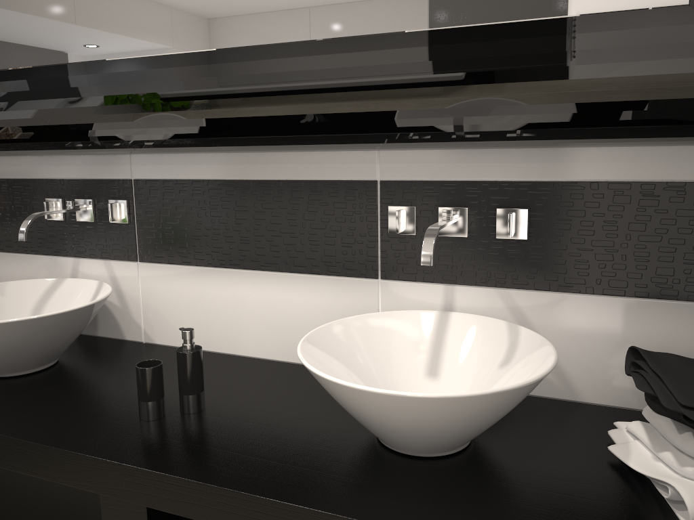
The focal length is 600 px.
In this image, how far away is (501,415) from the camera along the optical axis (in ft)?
3.86

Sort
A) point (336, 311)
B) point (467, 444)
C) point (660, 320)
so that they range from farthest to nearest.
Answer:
1. point (336, 311)
2. point (660, 320)
3. point (467, 444)

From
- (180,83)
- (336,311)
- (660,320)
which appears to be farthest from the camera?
(336,311)

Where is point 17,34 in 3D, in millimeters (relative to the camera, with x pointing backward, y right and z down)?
(-1725, -947, -592)

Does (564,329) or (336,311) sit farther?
(336,311)

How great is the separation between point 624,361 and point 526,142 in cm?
59

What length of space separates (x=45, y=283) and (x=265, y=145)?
40.2 inches

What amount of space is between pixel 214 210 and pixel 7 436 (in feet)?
2.68

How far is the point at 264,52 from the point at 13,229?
4.47 feet

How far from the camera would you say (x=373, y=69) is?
1.34 m

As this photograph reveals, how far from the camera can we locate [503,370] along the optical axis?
4.56 ft

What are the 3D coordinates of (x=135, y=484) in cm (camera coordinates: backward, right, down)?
(-125, -44, 51)

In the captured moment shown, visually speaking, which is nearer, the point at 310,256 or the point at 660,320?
the point at 660,320

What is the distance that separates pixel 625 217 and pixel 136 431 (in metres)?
1.25

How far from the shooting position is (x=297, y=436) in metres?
1.36

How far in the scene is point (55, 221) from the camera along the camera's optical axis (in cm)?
213

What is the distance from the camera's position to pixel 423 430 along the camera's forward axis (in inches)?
45.0

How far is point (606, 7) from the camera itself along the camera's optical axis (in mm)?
1139

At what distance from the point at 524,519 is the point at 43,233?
186cm

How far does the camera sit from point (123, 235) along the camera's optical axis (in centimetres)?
202

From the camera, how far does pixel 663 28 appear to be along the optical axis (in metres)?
1.11

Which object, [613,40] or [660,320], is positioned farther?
[660,320]

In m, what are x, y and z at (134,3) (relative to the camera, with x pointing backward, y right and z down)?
(-1.55, -0.55, -0.61)
